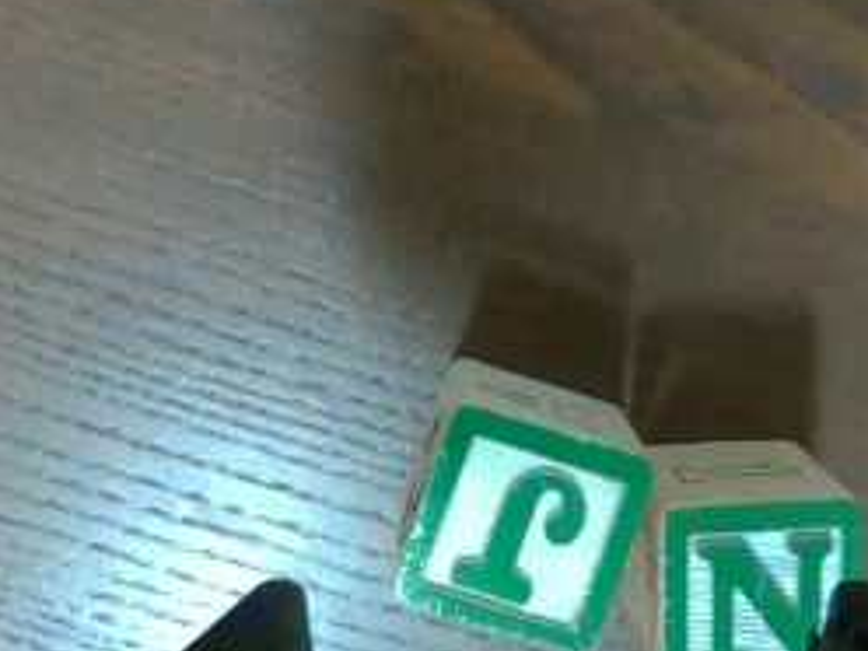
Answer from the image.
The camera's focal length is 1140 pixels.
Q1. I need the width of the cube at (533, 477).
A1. 3.1 centimeters.

